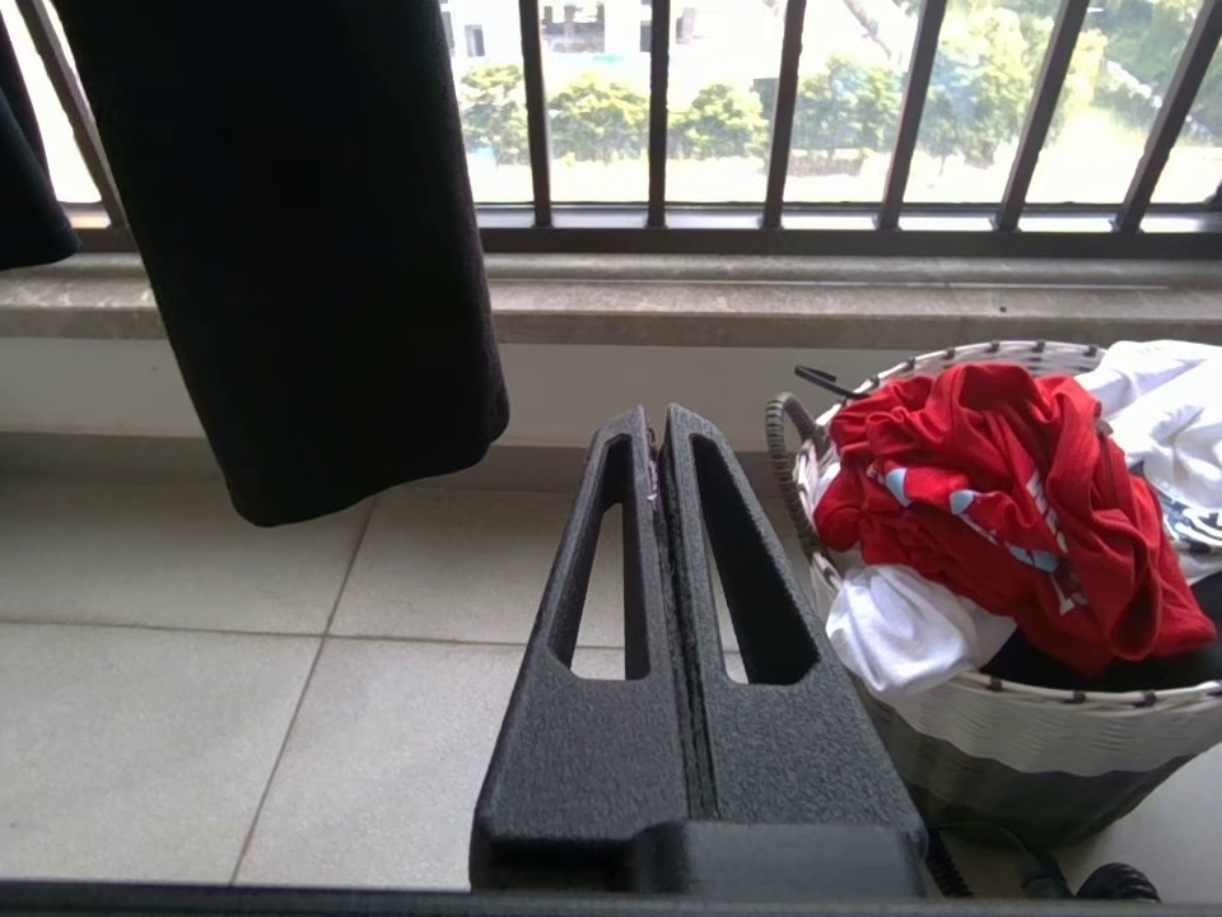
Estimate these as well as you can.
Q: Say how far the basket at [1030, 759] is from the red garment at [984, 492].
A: 196 millimetres
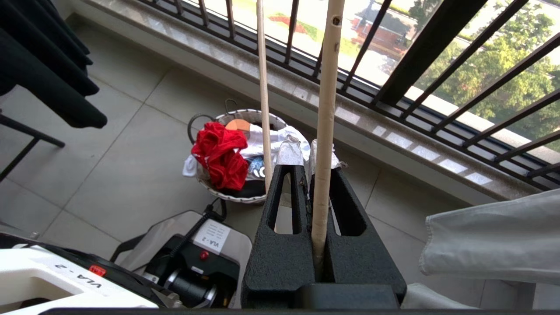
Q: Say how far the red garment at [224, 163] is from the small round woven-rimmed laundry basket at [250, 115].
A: 239 millimetres
